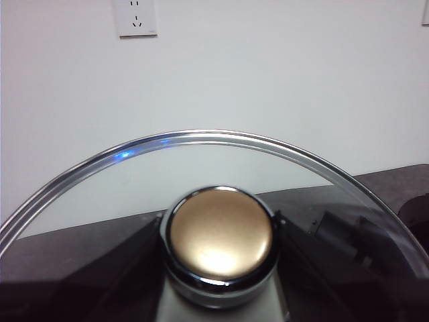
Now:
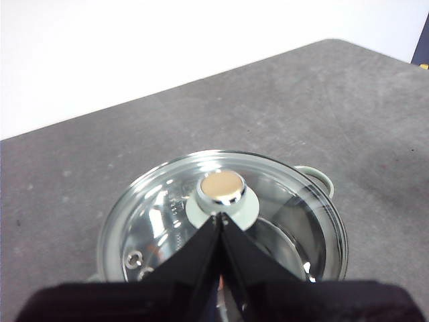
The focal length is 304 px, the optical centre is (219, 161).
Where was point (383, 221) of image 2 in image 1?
out of view
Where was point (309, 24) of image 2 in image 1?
[408, 148]
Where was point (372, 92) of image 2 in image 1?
out of view
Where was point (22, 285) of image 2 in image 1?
out of view
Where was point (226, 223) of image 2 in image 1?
on the gripper
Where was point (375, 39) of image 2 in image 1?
out of view
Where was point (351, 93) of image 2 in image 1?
out of view
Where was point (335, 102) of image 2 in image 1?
out of view
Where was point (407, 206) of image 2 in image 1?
out of view
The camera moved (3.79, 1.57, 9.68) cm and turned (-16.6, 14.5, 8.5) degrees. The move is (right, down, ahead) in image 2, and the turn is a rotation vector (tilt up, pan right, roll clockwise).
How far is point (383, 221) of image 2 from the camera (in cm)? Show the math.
In image 1: out of view, so can't triangulate
Estimated depth ≈ 46.9 cm
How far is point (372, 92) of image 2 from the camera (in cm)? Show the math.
In image 1: out of view, so can't triangulate
Estimated depth ≈ 76.5 cm
